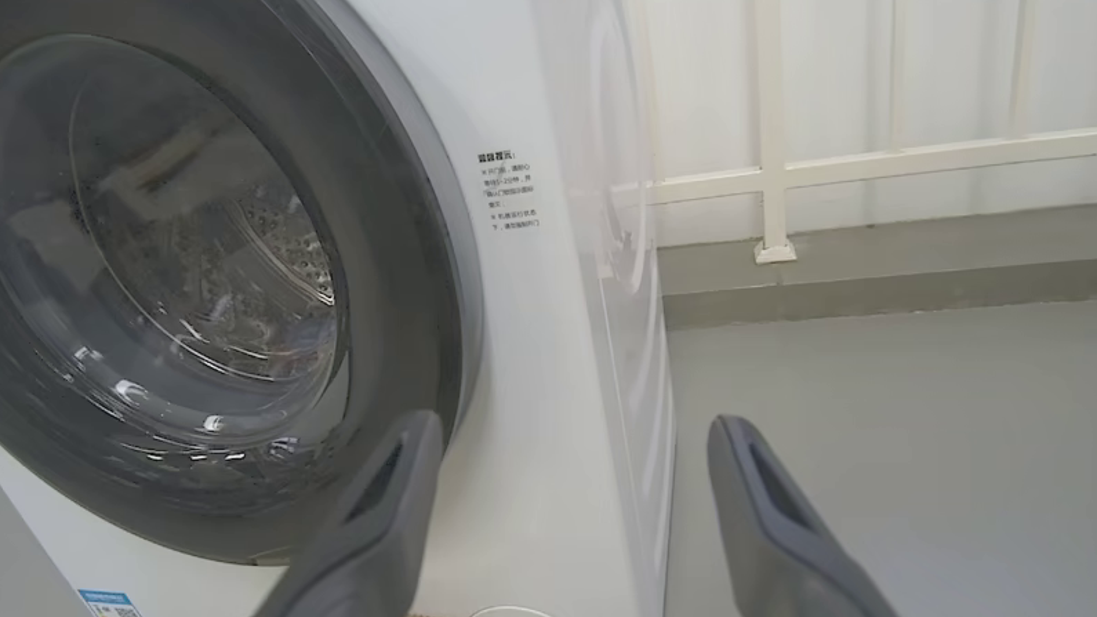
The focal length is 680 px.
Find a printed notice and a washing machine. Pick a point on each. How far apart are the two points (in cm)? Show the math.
Printed notice: pixel (508, 187), depth: about 37.9 cm
Washing machine: pixel (66, 37), depth: about 37.5 cm
Gap across the image: about 27.0 cm
Depth gap = 37.9 - 37.5 = 0.4 cm
Total distance = sqrt(gap across the image^2 + depth gap^2) = sqrt(27.0^2 + 0.4^2) = 27.0 cm
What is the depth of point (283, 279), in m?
0.484
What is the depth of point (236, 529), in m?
0.476
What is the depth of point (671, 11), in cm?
109.0
